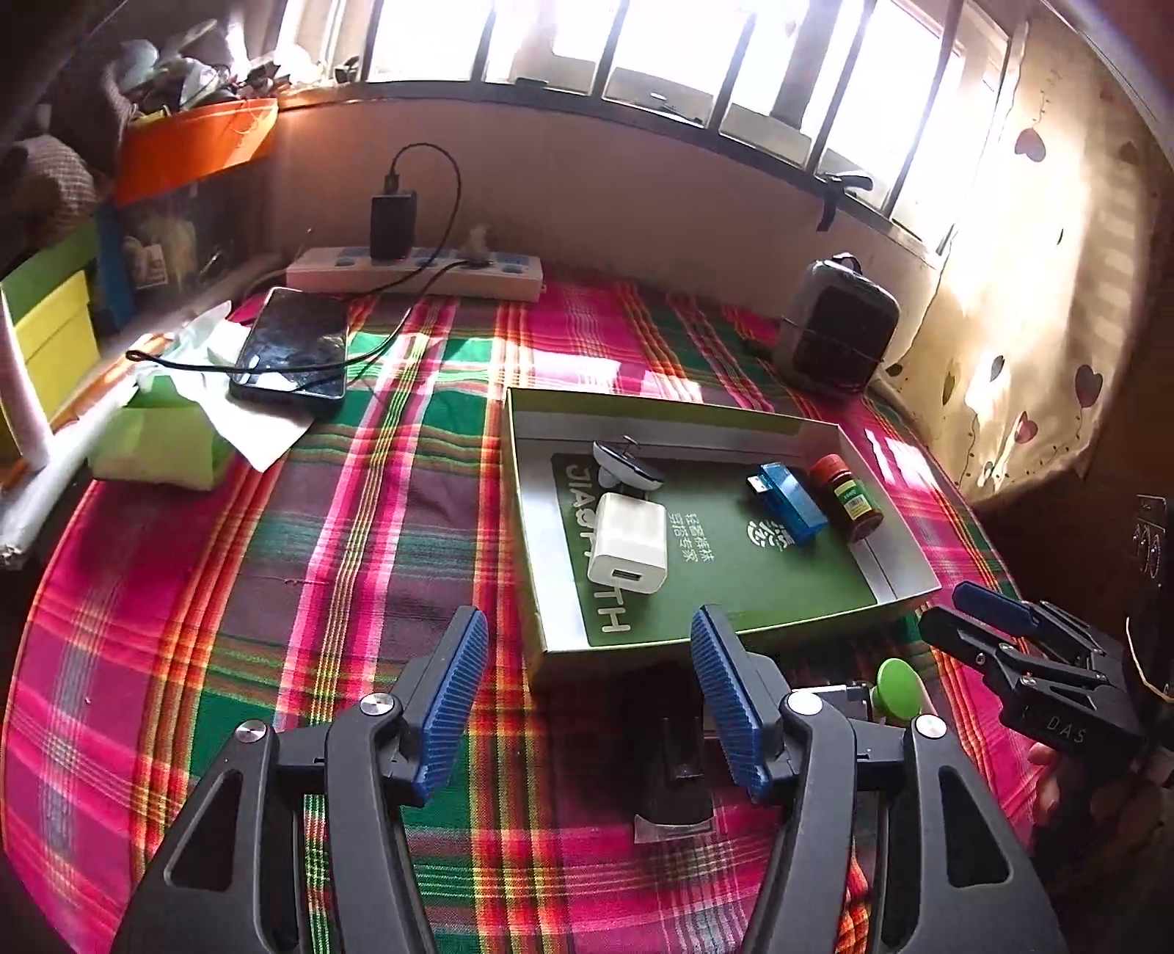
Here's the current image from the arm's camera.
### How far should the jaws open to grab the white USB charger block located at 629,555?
To grasp the white USB charger block located at 629,555, the gripper must open about 33 mm.

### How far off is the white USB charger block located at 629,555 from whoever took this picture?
The white USB charger block located at 629,555 lies at roughly 192 mm from the camera.

